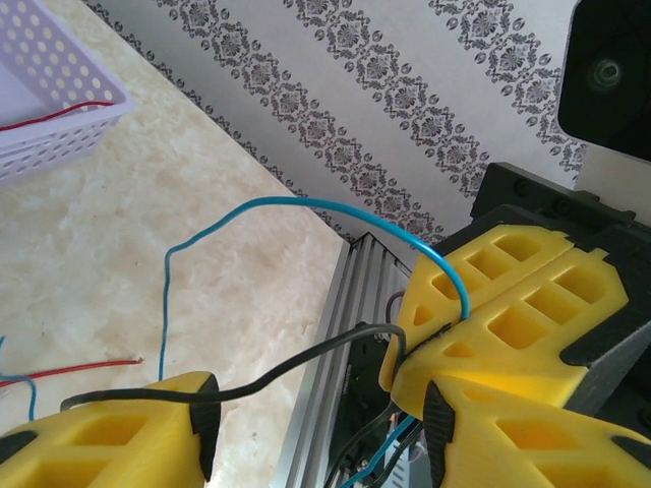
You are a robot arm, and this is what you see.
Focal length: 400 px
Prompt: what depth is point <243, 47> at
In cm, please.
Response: 59.2 cm.

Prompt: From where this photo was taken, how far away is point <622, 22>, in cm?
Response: 9.7 cm.

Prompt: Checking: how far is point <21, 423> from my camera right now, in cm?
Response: 25.6 cm.

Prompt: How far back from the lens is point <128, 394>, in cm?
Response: 7.8 cm.

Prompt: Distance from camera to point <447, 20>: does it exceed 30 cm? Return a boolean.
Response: True

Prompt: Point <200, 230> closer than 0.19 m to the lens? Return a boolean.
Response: False

